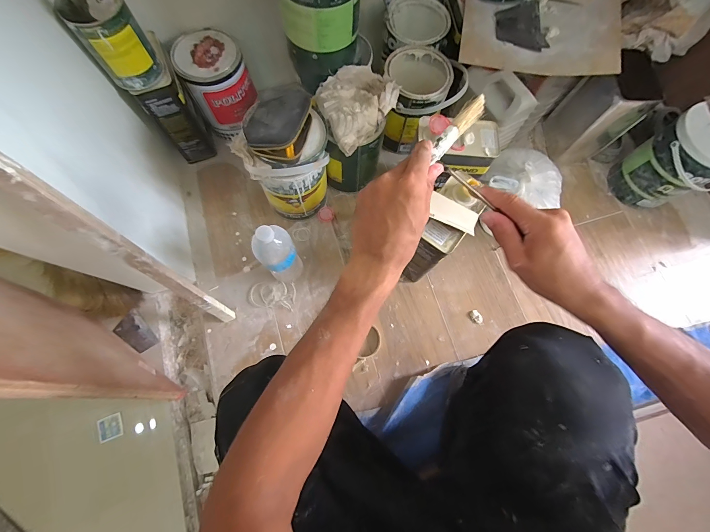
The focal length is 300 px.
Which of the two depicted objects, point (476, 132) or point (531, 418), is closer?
point (531, 418)

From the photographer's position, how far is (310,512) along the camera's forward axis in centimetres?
31.7

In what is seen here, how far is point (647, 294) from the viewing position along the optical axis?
80.6 cm

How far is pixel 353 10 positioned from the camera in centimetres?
59.7

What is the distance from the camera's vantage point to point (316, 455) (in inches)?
11.10

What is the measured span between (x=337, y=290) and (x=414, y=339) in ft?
1.60

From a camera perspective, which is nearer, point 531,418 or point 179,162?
point 531,418

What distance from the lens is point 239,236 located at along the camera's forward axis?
0.80 metres

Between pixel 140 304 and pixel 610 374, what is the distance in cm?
89.1

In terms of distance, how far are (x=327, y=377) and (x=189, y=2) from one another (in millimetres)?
919

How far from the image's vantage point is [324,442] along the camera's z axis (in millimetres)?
287

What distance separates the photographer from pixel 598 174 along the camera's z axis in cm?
88.8

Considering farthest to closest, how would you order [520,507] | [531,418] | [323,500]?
[323,500], [520,507], [531,418]

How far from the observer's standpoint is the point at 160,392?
56.0 cm

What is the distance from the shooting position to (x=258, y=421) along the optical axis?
264 mm

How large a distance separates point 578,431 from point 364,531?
0.24 metres

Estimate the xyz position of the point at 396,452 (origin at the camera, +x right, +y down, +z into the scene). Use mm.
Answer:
(90, 405, 651)

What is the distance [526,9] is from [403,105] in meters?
0.35

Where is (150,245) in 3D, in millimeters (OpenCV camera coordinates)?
(-411, -42, 605)

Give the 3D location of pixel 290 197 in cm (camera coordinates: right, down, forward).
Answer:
(-14.7, -15.6, 68.8)

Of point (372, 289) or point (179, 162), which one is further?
point (179, 162)

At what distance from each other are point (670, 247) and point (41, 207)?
4.376ft

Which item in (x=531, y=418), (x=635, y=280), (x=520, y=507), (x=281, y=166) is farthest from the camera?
(x=635, y=280)
